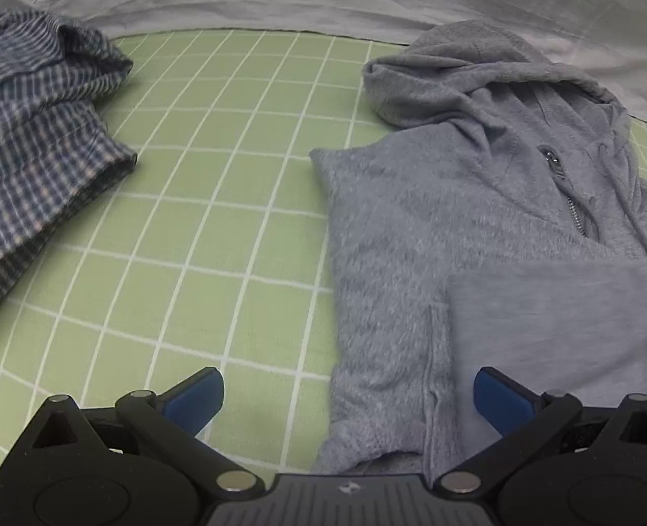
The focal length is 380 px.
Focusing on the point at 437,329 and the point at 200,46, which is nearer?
the point at 437,329

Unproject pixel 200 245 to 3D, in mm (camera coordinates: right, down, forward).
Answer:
(-72, -11, 214)

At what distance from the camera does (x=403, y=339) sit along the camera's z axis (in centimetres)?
15.9

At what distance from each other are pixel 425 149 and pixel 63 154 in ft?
0.833

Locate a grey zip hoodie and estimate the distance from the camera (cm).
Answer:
[450, 216], 20.5 cm

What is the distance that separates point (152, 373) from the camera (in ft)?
0.578

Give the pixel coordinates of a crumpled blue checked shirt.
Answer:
[18,155]

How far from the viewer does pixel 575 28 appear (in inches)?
11.66

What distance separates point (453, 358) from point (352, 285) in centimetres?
5.8

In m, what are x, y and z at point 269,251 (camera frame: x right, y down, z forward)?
(-0.030, -0.006, 0.212)

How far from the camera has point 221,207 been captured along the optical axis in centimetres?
22.9

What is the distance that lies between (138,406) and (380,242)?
136mm

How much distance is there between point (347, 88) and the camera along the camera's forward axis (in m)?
0.295

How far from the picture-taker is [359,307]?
6.77 inches

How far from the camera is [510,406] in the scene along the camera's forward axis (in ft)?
0.337

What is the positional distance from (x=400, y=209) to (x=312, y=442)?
130 millimetres

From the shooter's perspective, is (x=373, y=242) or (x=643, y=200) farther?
(x=643, y=200)

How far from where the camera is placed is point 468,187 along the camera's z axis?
0.217 meters

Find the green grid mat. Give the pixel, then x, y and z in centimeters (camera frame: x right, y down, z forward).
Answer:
(222,216), at (-6.2, -2.8, 22.5)

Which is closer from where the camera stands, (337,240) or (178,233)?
(337,240)
